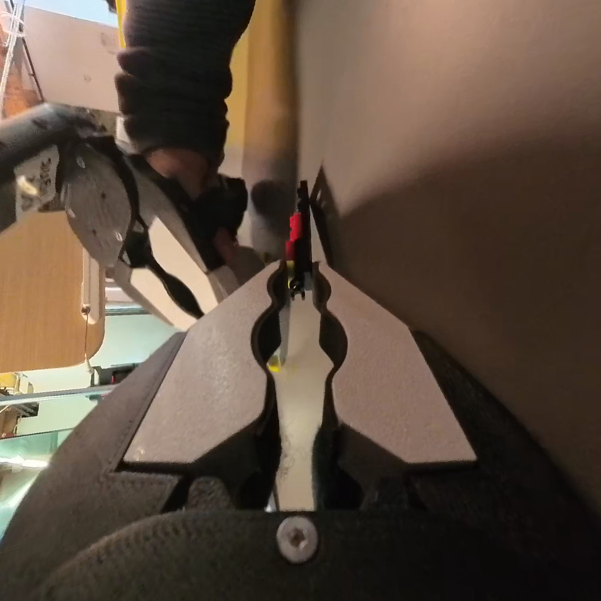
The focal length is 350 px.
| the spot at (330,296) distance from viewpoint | 11.1 centimetres |
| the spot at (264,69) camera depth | 24.0 centimetres |
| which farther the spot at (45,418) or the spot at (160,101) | the spot at (45,418) |
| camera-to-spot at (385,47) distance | 11.5 centimetres |
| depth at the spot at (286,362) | 20.7 centimetres |
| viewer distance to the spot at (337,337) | 10.1 centimetres |
